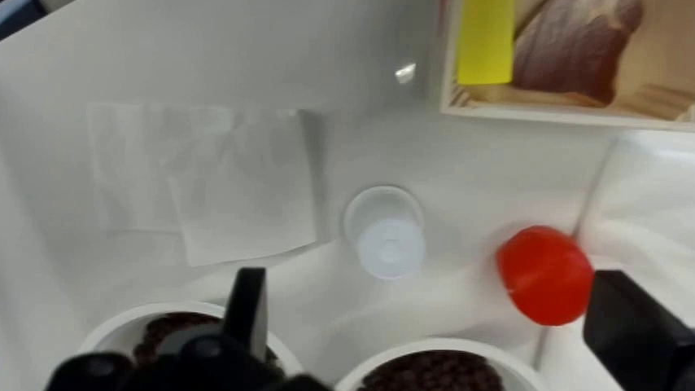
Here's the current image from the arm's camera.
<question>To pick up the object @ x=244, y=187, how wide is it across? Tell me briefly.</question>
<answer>13.7 cm wide.</answer>
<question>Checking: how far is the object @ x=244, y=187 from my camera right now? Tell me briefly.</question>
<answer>About 37.8 cm.</answer>
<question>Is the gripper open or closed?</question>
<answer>Open</answer>
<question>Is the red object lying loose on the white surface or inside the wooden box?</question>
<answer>Loose on the white surface</answer>
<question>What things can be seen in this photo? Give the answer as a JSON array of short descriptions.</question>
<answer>["white paper-like sheets", "small clear plastic cup", "red rounded object", "wooden box with a yellow item and a dark reddish-brown item in it", "two white bowls of dark brown beans or pellets", "black gripper fingers"]</answer>
